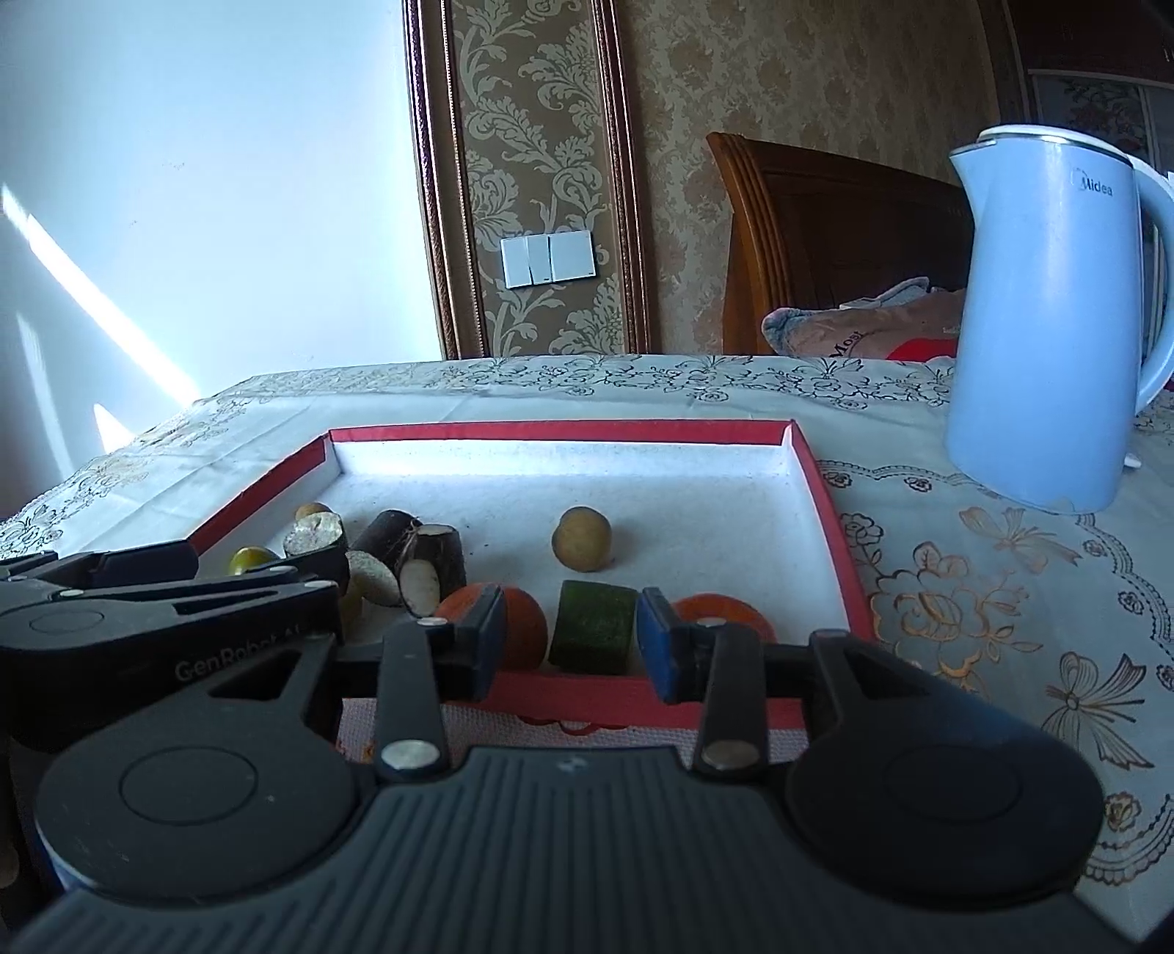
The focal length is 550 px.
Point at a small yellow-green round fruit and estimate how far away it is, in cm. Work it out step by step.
Location: (580, 541)
Edges: (553, 535), (610, 542)
Apparent size = sqrt((610 - 553)**2 + (542 - 535)**2) = 57 px
Real size ~ 2.6 cm
Depth = focal length * real size / apparent size = 550 * 2.6 / 57 = 25.1 cm
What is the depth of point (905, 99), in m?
1.272
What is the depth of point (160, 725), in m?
0.050
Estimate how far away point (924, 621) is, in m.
0.190
